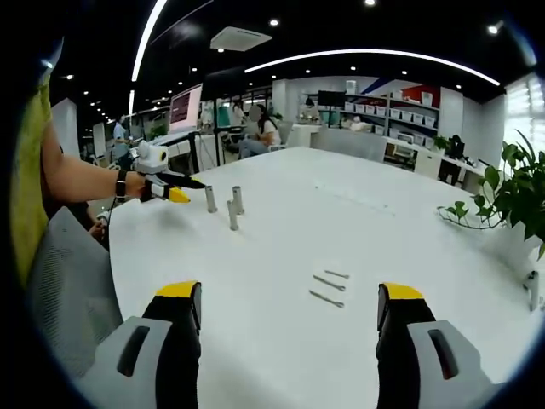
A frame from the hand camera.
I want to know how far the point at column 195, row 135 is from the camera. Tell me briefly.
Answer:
74.2 cm.
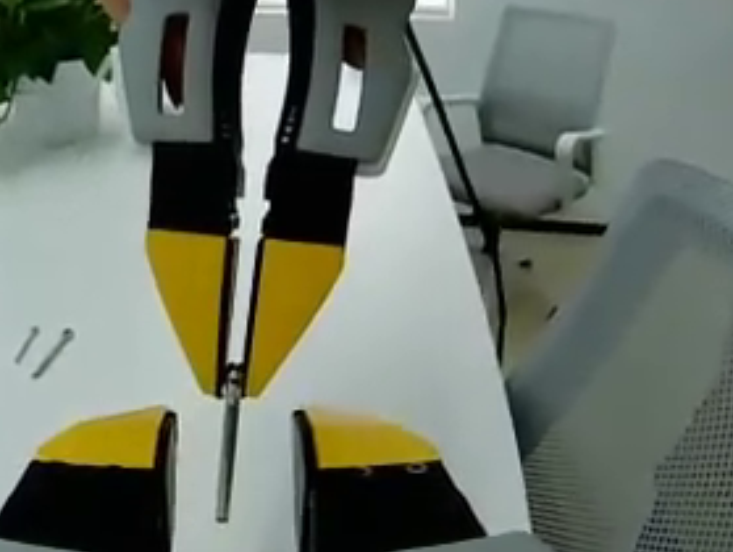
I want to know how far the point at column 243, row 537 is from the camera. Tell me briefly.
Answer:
22.4 cm.
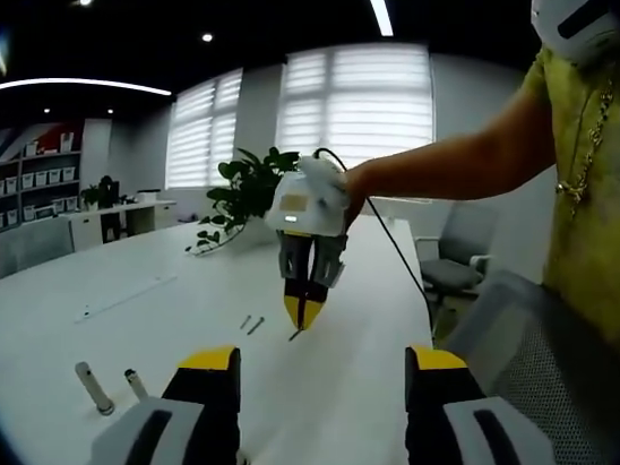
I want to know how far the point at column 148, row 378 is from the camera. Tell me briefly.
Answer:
20.5 cm.
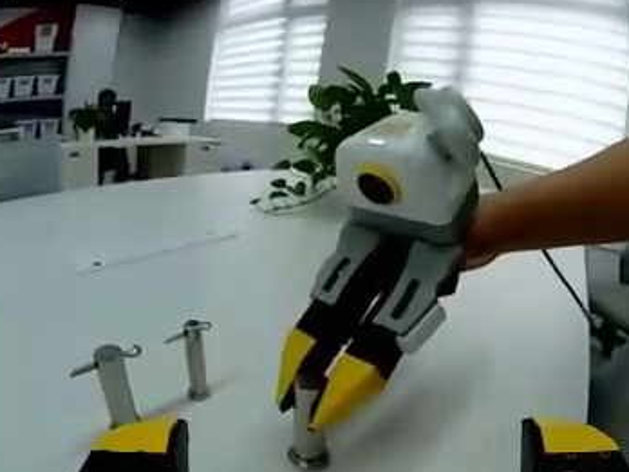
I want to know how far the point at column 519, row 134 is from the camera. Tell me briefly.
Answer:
210.9 cm.
